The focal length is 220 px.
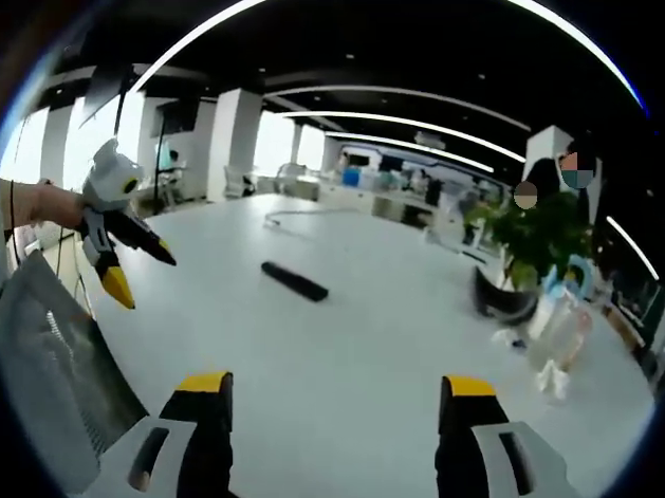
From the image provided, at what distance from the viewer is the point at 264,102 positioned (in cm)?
379.6

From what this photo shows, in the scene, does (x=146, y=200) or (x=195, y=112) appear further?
(x=146, y=200)

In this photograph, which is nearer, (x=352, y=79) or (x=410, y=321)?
(x=410, y=321)

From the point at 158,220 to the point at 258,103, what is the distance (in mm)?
3767

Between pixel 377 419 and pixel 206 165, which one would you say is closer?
pixel 377 419

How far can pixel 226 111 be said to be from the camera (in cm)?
298.4

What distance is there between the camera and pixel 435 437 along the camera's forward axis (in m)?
0.15

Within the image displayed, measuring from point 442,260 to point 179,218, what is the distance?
94.8cm

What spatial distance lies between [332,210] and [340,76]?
2869mm

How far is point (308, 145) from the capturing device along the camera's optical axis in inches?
200.84

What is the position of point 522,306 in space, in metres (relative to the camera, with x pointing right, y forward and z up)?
(0.391, 0.326, -0.106)

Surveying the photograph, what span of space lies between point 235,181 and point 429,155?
4148 mm

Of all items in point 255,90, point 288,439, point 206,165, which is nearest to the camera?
point 288,439

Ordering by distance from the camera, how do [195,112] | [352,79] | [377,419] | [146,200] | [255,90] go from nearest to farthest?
1. [377,419]
2. [195,112]
3. [146,200]
4. [352,79]
5. [255,90]

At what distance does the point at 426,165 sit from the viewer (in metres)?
4.57

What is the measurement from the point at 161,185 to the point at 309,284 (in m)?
2.10

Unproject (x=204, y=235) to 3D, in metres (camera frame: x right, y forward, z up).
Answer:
(-0.364, 0.565, 0.046)

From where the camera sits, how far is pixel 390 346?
0.28 metres

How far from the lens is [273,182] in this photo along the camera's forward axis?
2.94 meters

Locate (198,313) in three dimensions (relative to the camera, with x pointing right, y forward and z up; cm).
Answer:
(-19.9, 27.8, -9.1)

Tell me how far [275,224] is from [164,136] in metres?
1.63

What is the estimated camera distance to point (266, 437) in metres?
0.14

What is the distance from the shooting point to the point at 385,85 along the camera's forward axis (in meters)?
2.63
